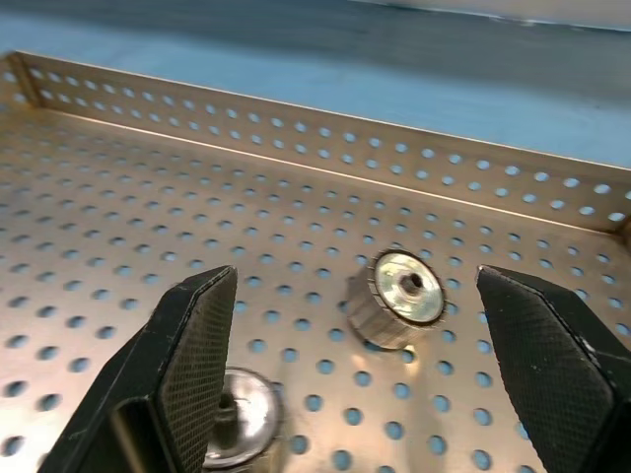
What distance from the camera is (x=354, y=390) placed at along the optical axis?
0.145m

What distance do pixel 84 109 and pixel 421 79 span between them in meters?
0.259

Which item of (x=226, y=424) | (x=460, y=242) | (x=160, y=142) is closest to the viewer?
(x=226, y=424)

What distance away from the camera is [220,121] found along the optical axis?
0.239 metres

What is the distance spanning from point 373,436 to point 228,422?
0.175 feet

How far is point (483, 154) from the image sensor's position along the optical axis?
0.207 meters

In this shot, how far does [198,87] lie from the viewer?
22.8 centimetres

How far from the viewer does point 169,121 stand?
25.0cm

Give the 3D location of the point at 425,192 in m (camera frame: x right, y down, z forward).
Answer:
(0.068, -0.025, 0.229)

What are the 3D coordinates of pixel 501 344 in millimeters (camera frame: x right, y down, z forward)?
(44, 25, 89)

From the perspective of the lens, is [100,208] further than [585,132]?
No

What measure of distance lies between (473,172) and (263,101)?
12.6 centimetres

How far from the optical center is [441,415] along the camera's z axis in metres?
0.139

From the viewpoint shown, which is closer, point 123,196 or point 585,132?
point 123,196

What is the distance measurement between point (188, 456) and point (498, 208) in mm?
208

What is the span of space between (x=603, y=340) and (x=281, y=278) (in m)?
0.131

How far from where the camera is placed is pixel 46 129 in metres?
0.261

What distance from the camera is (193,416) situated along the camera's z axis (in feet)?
0.224

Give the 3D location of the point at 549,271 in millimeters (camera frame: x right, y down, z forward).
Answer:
(116, 18, 187)

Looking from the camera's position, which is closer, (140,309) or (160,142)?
(140,309)

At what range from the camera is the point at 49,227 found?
19.8cm

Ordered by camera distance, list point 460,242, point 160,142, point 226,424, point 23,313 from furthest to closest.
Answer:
point 160,142 > point 460,242 > point 23,313 > point 226,424

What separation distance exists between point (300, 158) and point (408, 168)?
0.065m
